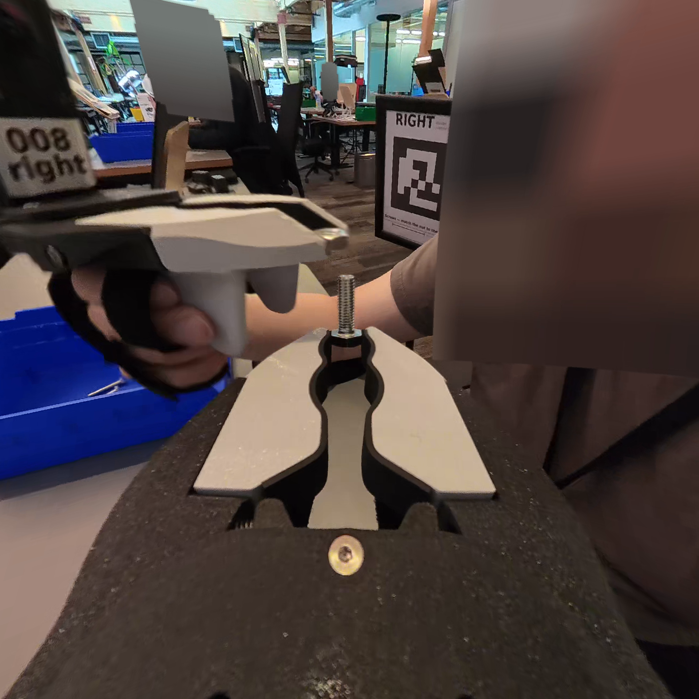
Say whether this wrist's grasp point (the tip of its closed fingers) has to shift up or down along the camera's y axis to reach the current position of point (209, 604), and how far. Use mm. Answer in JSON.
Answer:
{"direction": "down", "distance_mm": 46}

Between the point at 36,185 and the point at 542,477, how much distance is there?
23.3cm

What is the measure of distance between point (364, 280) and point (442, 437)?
6.989 feet

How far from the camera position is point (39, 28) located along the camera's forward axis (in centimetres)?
11.9

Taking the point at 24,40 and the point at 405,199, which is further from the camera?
the point at 405,199

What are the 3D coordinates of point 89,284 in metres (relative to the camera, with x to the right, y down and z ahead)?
(-0.111, -0.028, 0.126)

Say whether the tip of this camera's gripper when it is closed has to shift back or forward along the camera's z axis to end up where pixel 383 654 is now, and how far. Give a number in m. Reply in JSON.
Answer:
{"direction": "back", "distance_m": 0.105}

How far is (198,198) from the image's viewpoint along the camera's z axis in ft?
0.458

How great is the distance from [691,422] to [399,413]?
0.838 feet

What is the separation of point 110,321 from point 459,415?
0.438 feet

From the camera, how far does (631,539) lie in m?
0.242

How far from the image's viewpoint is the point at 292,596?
0.146 feet

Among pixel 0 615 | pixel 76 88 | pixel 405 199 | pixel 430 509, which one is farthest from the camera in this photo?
pixel 76 88

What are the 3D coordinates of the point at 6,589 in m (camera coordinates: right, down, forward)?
(-0.300, 0.210, 0.256)

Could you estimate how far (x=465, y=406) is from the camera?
0.086 meters

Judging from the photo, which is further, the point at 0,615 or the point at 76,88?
the point at 76,88

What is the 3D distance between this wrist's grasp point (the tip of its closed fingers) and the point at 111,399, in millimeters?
287

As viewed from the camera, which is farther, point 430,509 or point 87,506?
point 87,506

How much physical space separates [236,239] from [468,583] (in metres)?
0.104

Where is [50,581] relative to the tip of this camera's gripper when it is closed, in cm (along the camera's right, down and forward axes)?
(-26.5, 21.4, 11.6)

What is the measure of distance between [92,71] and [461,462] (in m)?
6.974

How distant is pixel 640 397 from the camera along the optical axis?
22.7 cm

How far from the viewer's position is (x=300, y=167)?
15.312 feet

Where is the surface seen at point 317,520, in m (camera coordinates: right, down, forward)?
(-0.032, 0.173, 0.298)

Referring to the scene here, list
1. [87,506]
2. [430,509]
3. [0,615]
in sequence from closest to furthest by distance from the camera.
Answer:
1. [430,509]
2. [0,615]
3. [87,506]

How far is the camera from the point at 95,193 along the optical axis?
154 mm

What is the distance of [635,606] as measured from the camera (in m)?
0.271
